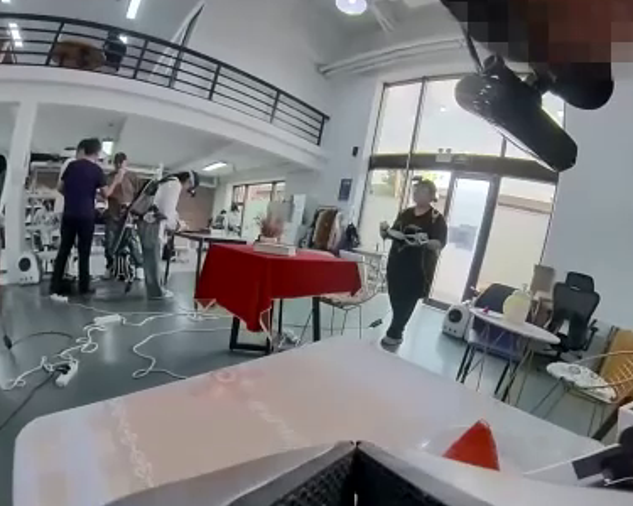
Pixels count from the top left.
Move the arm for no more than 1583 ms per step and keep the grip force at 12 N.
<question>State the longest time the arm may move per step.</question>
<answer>1583 ms</answer>
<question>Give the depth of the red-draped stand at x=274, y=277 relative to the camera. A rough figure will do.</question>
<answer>4ft</answer>
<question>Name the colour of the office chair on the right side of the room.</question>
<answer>Black</answer>
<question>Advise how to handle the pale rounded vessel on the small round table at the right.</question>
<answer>Grip it gently around its body and keep it upright, since it may be breakable.</answer>
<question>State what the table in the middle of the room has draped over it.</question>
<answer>A red cloth is draped over the table.</answer>
